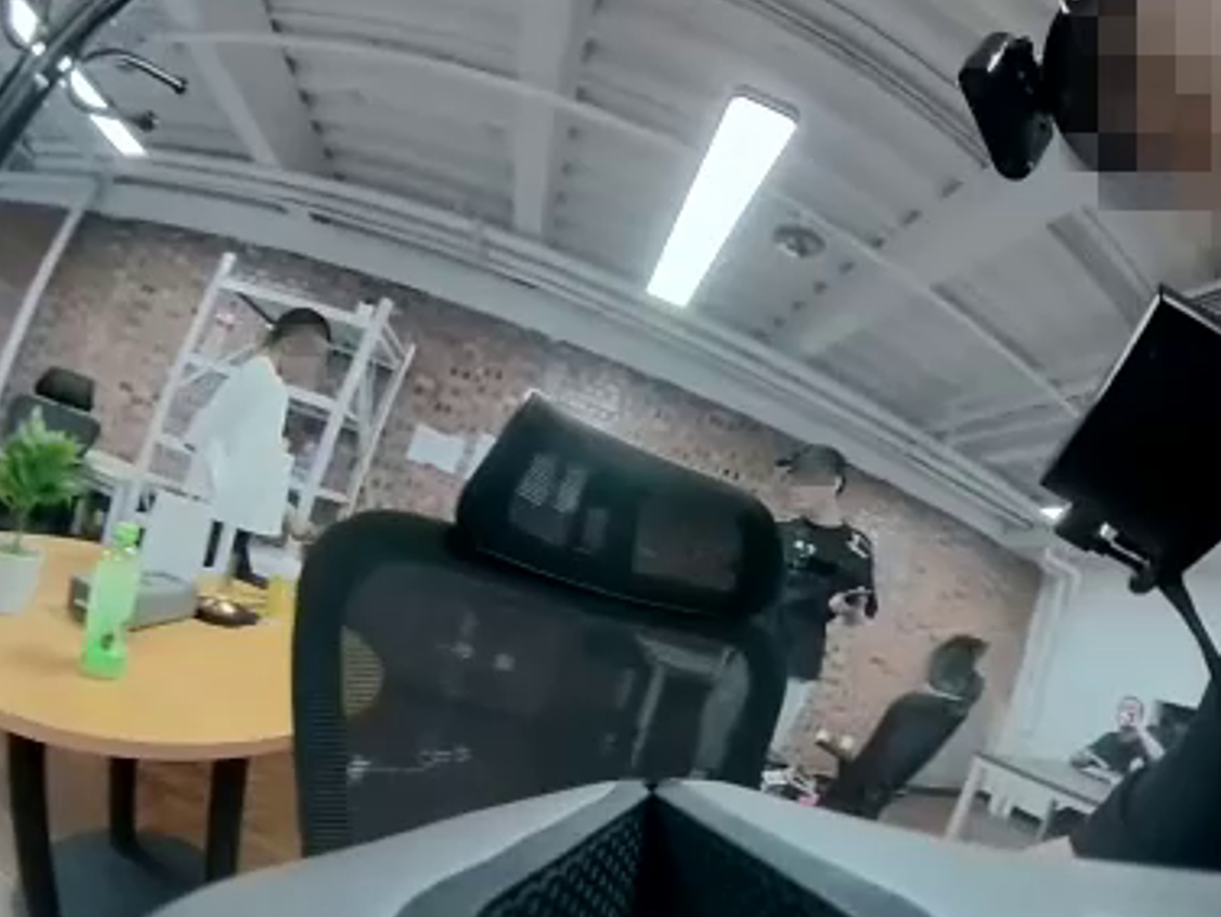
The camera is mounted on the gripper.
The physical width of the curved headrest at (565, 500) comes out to 0.145 m.
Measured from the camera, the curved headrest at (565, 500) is 0.409 m away.
